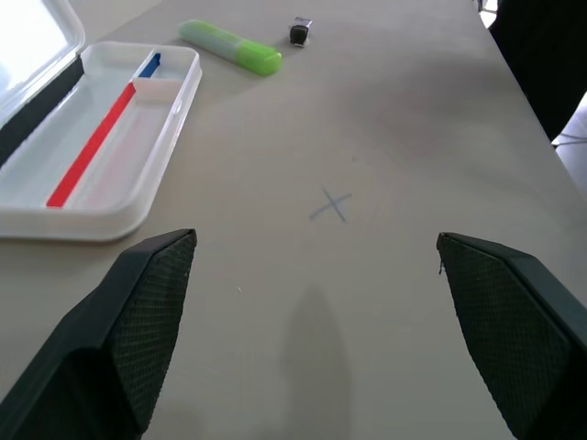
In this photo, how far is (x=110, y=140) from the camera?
9.20 inches

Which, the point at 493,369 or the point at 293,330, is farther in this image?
the point at 293,330

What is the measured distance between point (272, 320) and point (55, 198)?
131mm

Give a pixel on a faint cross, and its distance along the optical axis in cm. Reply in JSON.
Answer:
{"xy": [330, 204], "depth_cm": 20.7}

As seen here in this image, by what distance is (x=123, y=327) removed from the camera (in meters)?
0.060

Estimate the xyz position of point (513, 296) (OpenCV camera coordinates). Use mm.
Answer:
(43, 14, 69)

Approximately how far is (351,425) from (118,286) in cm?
10.1

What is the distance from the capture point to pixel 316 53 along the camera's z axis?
1.190ft

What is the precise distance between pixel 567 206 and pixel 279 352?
204 mm

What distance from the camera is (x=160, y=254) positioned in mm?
76

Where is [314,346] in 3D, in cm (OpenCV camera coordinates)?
(0.8, 5.0, 14.6)

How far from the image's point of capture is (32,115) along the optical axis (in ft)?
0.758

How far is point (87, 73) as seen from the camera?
296 mm

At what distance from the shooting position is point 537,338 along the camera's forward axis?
63 millimetres

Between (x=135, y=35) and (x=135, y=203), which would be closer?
(x=135, y=203)

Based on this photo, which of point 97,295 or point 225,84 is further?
point 225,84

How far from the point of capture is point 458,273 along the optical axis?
9.2 centimetres

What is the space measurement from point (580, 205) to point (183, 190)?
24.5cm
